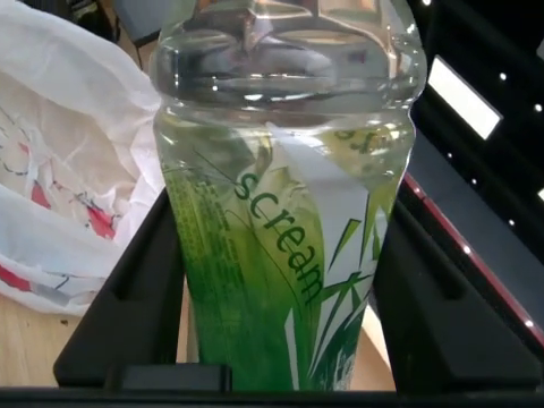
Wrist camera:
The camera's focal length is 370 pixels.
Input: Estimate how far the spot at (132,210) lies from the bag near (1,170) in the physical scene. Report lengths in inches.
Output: Approx. 5 inches
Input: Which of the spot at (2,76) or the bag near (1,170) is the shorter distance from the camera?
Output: The bag near (1,170)
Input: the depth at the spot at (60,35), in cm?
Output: Approx. 32 centimeters
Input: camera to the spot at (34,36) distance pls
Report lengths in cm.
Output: Approx. 30 centimeters
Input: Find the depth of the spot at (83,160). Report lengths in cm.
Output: Approx. 39 centimeters
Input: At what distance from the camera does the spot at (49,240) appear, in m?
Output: Approx. 0.22 meters
